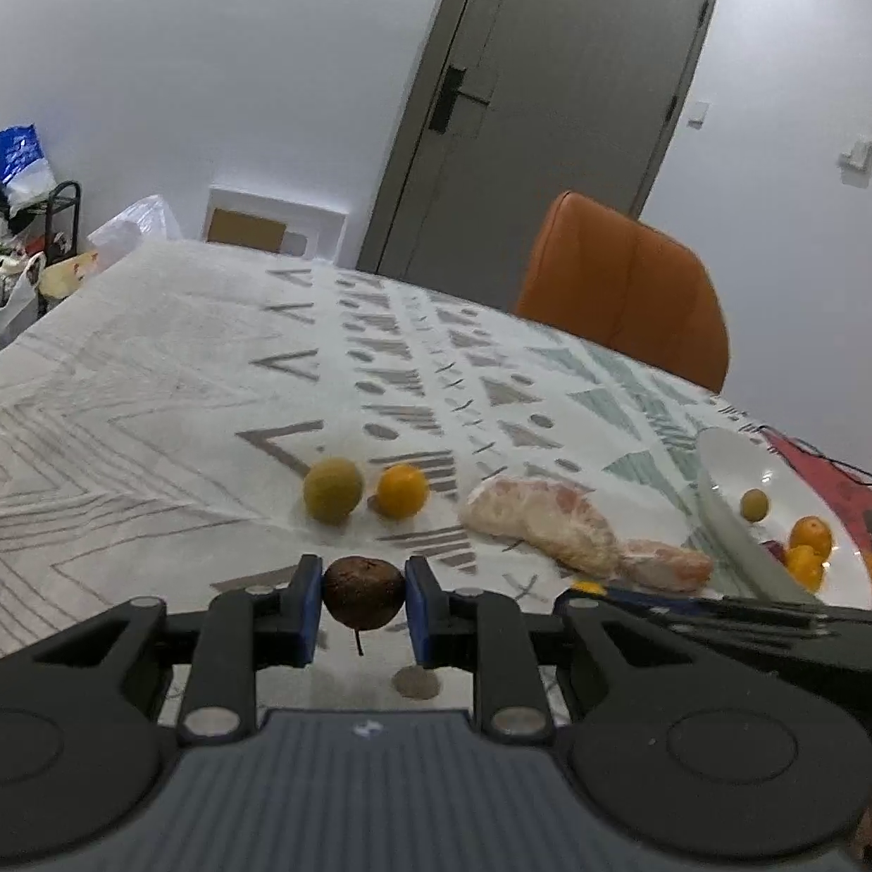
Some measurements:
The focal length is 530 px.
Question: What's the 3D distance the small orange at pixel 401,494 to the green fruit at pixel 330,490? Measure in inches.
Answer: 1.3 inches or so.

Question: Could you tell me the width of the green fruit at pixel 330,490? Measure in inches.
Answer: Best guess: 1.0 inches.

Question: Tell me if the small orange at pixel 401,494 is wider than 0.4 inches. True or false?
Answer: true

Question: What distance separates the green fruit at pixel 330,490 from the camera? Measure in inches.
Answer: The green fruit at pixel 330,490 sits about 8.6 inches away.

